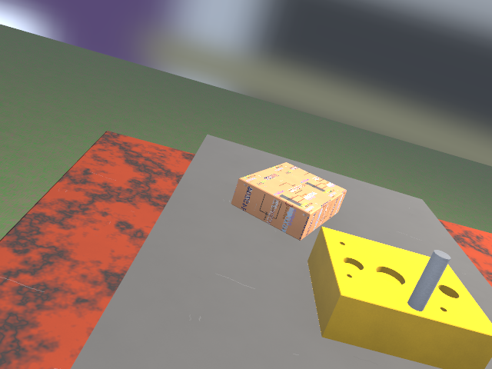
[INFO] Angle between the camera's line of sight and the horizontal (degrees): 21 deg
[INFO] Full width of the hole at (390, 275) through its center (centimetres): 2.4 centimetres
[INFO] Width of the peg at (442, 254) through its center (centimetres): 1.2 centimetres
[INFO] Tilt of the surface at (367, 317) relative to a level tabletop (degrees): 90 deg
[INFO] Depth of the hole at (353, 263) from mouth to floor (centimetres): 0.5 centimetres
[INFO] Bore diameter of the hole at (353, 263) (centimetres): 1.7 centimetres
